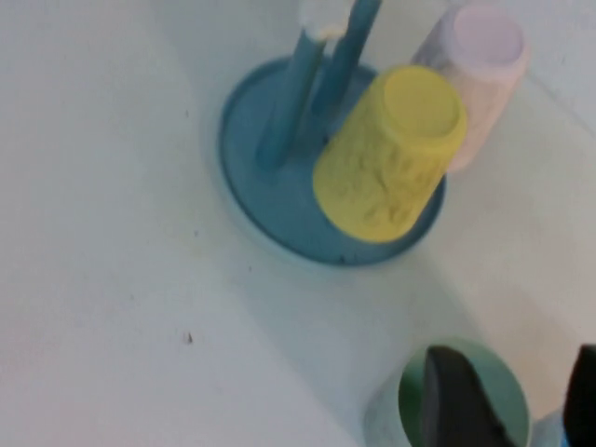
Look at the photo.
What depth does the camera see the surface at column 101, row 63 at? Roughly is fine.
442 mm.
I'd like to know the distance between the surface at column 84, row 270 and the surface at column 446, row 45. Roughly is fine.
268 mm.
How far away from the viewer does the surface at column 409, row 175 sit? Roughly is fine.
320 mm.
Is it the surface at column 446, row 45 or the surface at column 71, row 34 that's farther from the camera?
The surface at column 71, row 34.
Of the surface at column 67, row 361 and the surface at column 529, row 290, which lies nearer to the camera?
The surface at column 67, row 361.
